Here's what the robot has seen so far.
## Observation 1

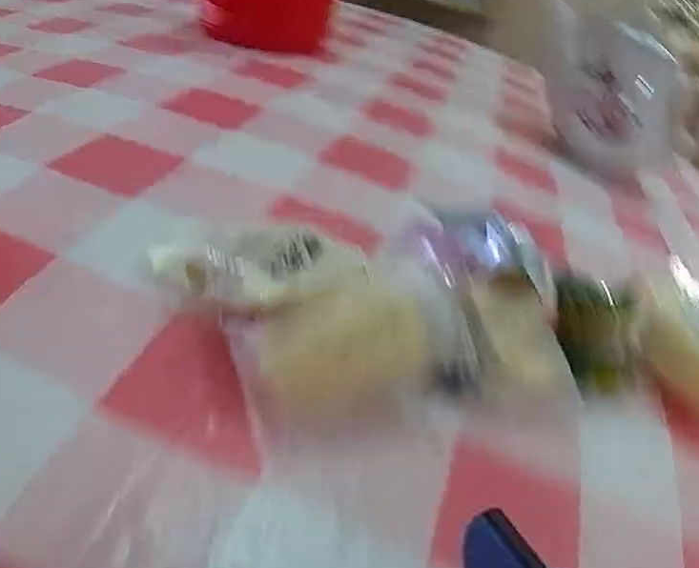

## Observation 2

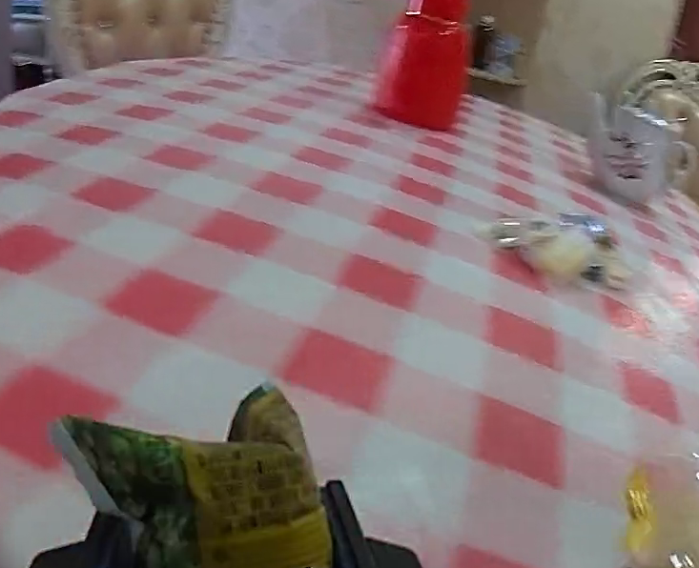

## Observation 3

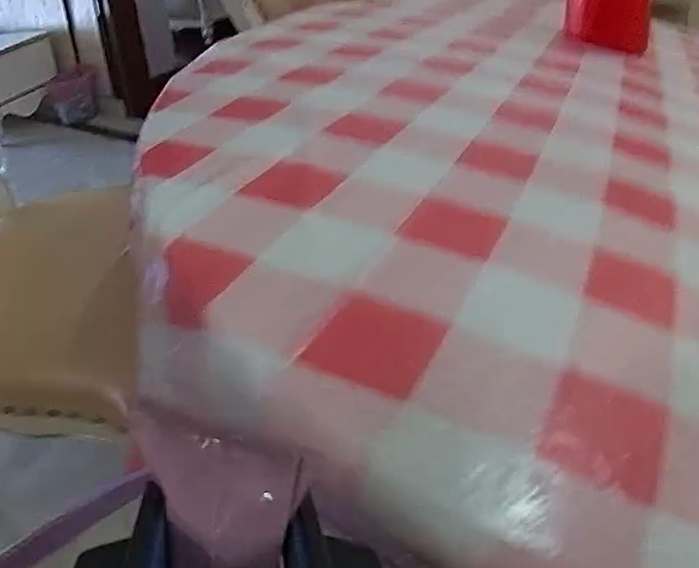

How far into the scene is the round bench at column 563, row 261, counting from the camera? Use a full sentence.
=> The range from the camera to the round bench at column 563, row 261 is 0.325 metres.
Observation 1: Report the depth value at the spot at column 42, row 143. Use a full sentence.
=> Seen from the camera, the spot at column 42, row 143 lies at a depth of 0.286 metres.
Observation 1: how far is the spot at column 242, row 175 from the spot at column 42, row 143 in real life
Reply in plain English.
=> Straight-line distance, the spot at column 42, row 143 to the spot at column 242, row 175: 0.114 metres.
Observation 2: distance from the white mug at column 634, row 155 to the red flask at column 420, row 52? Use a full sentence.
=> From the white mug at column 634, row 155 to the red flask at column 420, row 52 it is 0.359 metres.
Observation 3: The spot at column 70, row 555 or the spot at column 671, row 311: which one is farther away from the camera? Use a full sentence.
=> Measured from the camera, the farther of the spot at column 70, row 555 and the spot at column 671, row 311 is the spot at column 671, row 311.
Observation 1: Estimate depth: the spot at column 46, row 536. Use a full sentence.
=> Relative to the camera, the spot at column 46, row 536 sits at a depth of 0.126 metres.
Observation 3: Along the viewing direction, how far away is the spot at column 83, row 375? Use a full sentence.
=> As far as I can tell, the spot at column 83, row 375 is 0.647 metres from the camera.
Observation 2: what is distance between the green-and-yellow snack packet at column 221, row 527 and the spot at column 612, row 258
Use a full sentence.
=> The green-and-yellow snack packet at column 221, row 527 and the spot at column 612, row 258 sit about 0.574 metres from each other.
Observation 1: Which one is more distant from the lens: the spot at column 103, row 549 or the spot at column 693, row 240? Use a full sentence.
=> From the camera's viewpoint, the farther of the spot at column 103, row 549 and the spot at column 693, row 240 is the spot at column 693, row 240.
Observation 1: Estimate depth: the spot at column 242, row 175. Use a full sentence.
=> The z-distance from the camera to the spot at column 242, row 175 is 0.310 metres.
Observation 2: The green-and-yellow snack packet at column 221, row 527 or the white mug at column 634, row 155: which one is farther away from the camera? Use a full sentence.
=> Of the two, the green-and-yellow snack packet at column 221, row 527 and the white mug at column 634, row 155, the farther is the white mug.
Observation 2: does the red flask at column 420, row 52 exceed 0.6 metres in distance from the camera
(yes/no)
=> Yes
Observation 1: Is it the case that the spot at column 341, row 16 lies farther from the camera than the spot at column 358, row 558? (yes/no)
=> Yes
